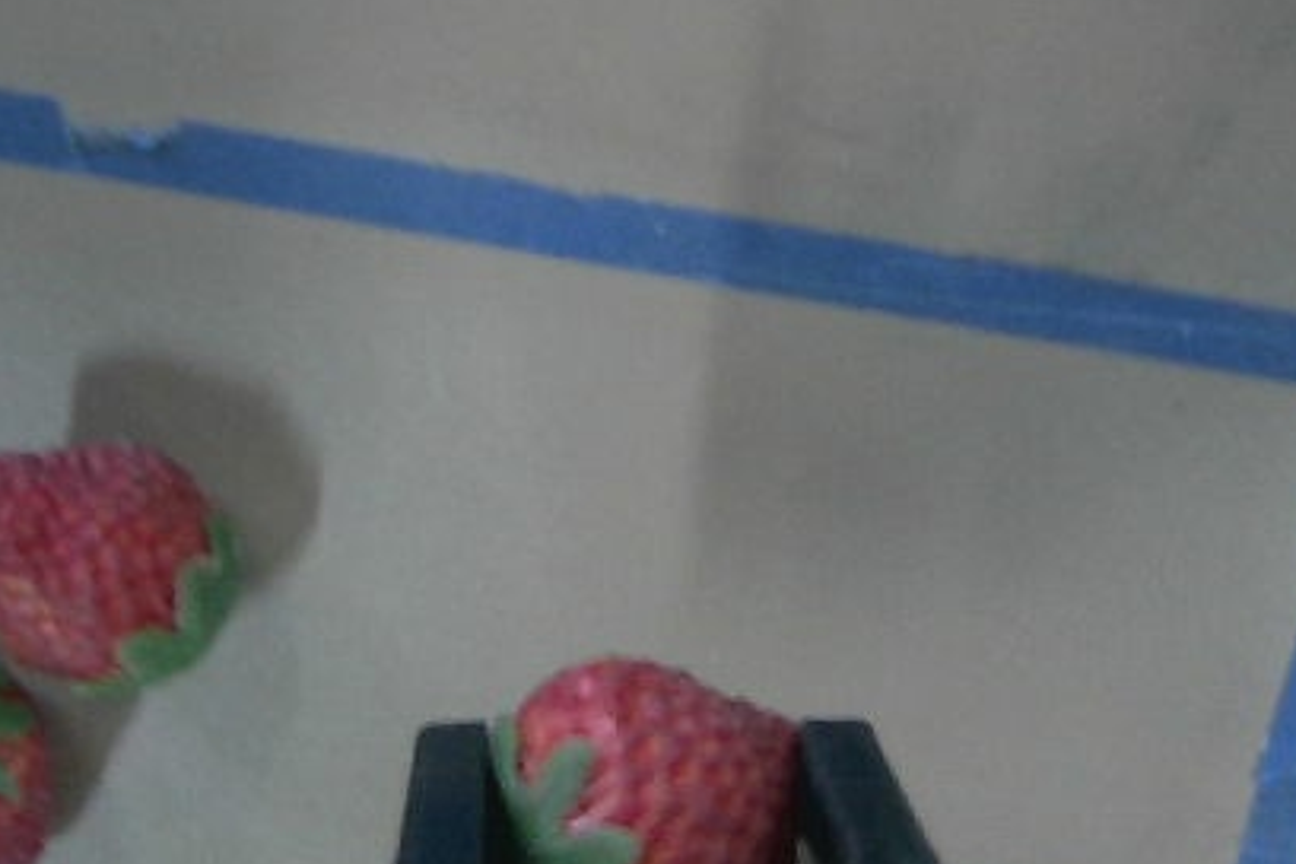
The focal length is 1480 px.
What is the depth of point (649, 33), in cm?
19.7
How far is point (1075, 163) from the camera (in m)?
0.199
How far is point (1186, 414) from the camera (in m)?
0.204
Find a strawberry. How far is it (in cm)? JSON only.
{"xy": [643, 779], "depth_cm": 13.9}
